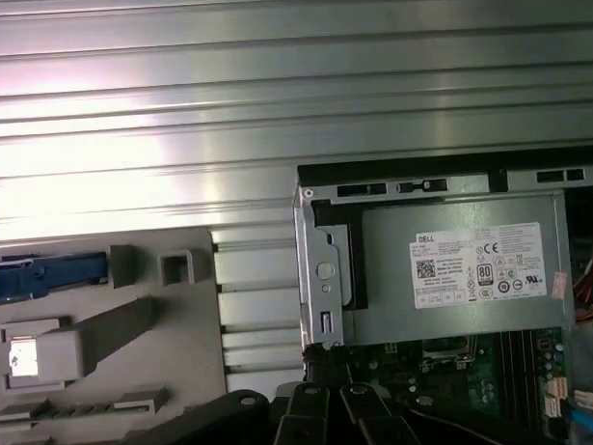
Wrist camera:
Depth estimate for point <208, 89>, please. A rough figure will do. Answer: I'd say 15 inches.
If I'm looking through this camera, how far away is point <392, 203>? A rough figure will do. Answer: 8 inches, roughly.
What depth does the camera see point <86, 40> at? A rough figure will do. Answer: Maybe 15 inches.
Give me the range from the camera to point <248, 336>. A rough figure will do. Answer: Roughly 14 inches from the viewpoint.
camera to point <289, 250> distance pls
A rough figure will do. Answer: Estimated at 14 inches.
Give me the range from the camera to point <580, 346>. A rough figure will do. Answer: 14 inches, roughly.
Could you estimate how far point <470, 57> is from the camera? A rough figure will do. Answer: Looks like 15 inches.
